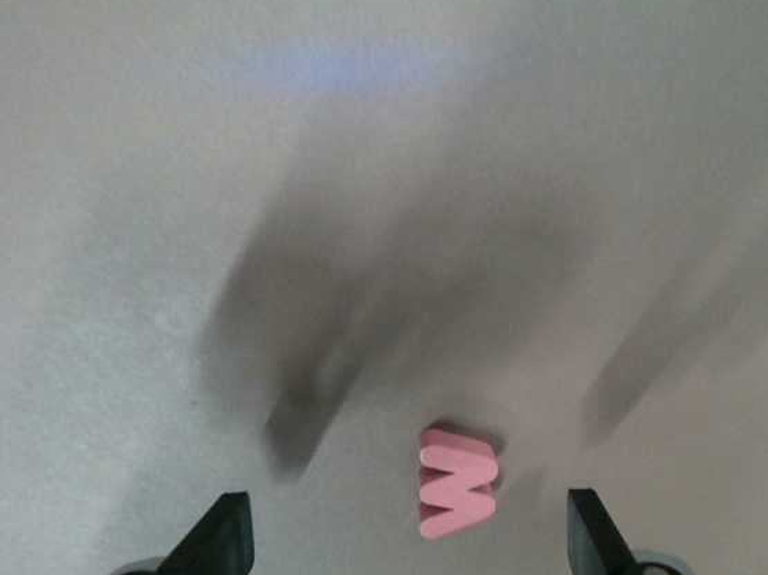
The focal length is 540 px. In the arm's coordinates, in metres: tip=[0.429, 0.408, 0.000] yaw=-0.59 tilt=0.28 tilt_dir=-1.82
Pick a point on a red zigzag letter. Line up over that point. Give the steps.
Red zigzag letter: at (460, 470)
Going straight down, the gripper lands at: (409, 486)
Offset right in the image ≈ 0.014 m
Offset up in the image ≈ 0.011 m
Image right, in the arm's axes = (cos(yaw), sin(yaw)) = (cos(-0.59), sin(-0.59)) = (0.831, -0.556)
Image up, in the arm's axes = (-sin(yaw), cos(yaw)) = (0.556, 0.831)
Move = offset right × image right + offset up × image up = 0.014 × (0.831, -0.556) + 0.011 × (0.556, 0.831) = (0.018, 0.001) m
Goal = tip + move = (0.429, 0.408) + (0.018, 0.001) = (0.447, 0.409) m
Distance to move = √(0.018² + 0.001²) = 0.018 m
Lined up already (within 0.02 m)? 0.018 < 0.02, so yes
